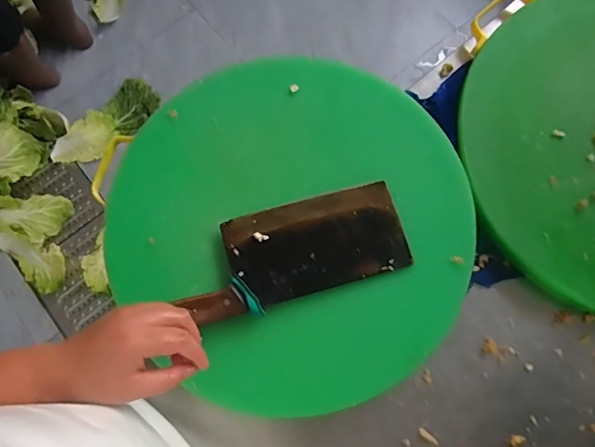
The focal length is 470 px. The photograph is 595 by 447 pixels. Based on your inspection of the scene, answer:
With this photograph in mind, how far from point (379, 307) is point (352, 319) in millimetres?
31

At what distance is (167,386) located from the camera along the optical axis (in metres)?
0.375

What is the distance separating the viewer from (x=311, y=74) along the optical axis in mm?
575

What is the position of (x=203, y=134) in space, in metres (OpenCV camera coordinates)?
(-0.114, -0.107, 0.563)

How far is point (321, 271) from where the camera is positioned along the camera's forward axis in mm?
505

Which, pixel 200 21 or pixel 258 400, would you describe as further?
pixel 200 21

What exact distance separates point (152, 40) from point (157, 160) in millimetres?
1310

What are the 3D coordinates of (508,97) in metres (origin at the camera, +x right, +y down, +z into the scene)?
(0.255, -0.153, 0.579)

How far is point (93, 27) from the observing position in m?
1.621

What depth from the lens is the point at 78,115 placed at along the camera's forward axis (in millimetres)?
1609

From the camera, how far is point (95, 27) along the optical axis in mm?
1627

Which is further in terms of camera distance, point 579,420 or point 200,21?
point 200,21

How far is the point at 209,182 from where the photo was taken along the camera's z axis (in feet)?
1.812

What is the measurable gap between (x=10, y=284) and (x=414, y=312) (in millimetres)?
1308

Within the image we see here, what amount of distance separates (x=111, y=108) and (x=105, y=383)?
4.527 feet

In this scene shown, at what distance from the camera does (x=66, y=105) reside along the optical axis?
1.598 m

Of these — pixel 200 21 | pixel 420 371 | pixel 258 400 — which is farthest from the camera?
pixel 200 21

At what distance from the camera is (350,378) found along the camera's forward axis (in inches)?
18.90

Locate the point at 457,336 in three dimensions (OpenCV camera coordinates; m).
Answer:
(0.178, 0.126, 0.532)

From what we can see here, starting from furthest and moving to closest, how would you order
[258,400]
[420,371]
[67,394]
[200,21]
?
[200,21] → [420,371] → [258,400] → [67,394]

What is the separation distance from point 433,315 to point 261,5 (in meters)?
1.512

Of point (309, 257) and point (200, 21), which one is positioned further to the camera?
point (200, 21)

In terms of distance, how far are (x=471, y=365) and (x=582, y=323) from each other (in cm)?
13.8
